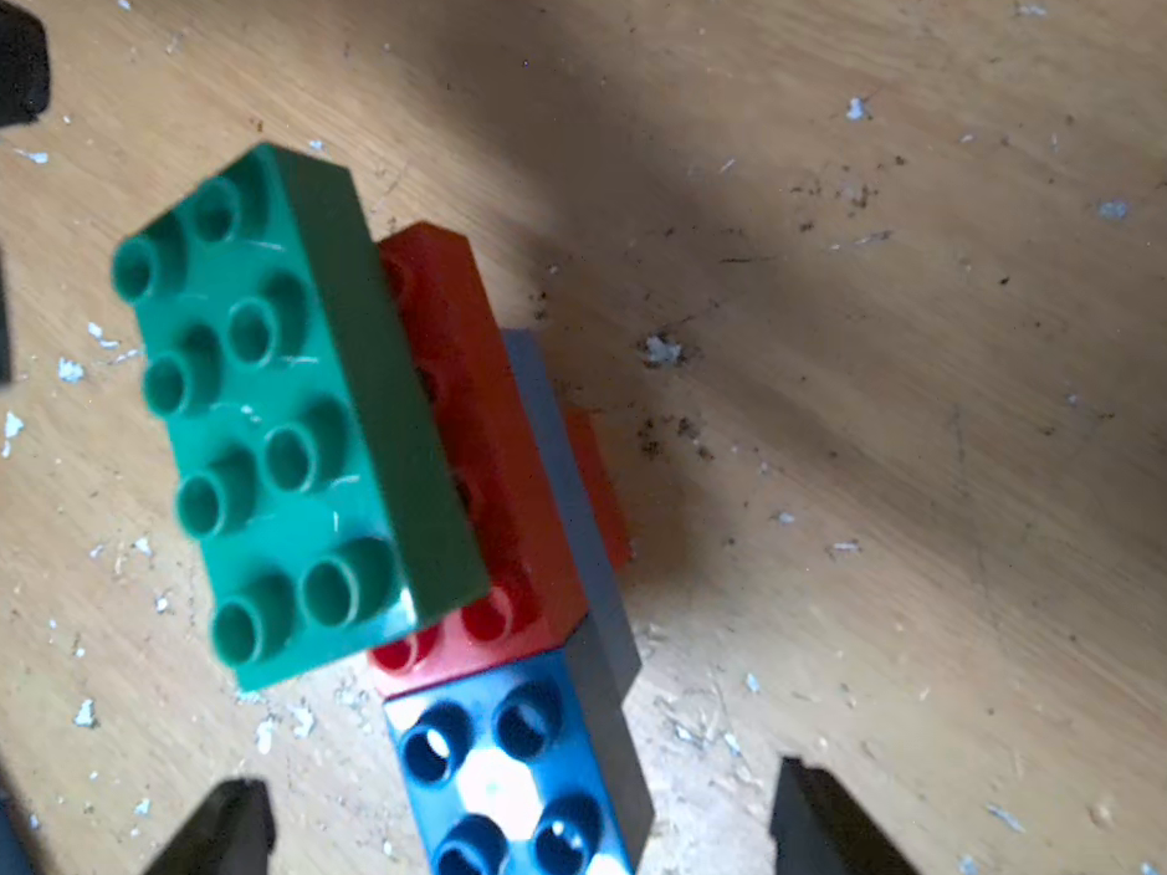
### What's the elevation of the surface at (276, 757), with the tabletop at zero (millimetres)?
Its height is 0mm.

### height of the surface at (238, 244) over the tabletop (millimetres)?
Its height is 80mm.

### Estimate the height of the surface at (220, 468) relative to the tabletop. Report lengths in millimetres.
It's 81mm up.

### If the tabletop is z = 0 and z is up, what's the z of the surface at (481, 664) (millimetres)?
Its height is 63mm.

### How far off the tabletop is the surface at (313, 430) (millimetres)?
Its height is 83mm.

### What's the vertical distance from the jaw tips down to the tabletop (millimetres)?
I'd estimate 83mm.

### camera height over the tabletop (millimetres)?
It's 173mm up.

